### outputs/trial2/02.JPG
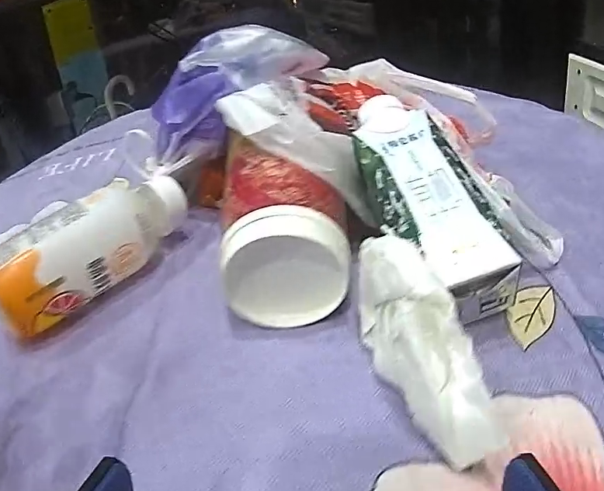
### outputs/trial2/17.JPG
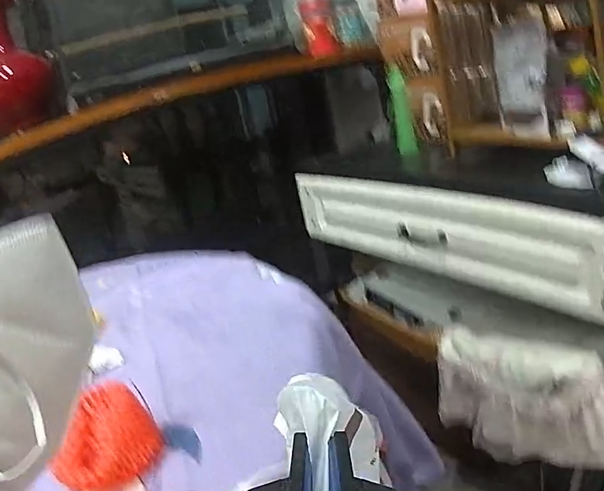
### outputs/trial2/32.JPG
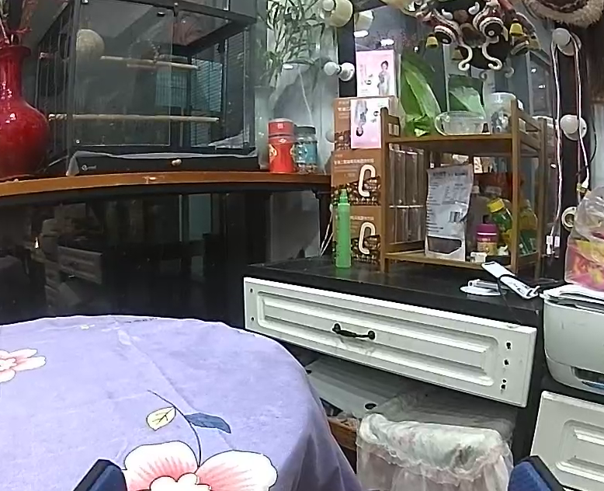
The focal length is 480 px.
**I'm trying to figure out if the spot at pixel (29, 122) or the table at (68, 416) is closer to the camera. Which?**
table at (68, 416)

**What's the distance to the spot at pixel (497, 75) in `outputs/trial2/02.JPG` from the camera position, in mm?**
1554

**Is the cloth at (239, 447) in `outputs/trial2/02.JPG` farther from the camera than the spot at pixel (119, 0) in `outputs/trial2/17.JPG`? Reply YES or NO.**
NO

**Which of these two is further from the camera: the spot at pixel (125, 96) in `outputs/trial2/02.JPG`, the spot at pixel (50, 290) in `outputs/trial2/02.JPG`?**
spot at pixel (125, 96) in `outputs/trial2/02.JPG`

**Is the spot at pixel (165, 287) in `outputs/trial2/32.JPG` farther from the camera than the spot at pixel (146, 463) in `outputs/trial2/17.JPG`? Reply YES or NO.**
YES

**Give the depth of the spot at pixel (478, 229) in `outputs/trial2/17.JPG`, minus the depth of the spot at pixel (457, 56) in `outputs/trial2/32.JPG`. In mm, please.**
-421

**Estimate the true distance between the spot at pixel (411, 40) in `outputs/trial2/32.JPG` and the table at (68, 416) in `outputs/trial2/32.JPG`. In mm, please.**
1287

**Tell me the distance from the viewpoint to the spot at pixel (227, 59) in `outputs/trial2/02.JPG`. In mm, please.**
288

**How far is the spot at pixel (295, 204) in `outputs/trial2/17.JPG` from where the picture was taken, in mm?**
1800

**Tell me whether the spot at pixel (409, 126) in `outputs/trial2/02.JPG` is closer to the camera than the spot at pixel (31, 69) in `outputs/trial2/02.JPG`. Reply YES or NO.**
YES

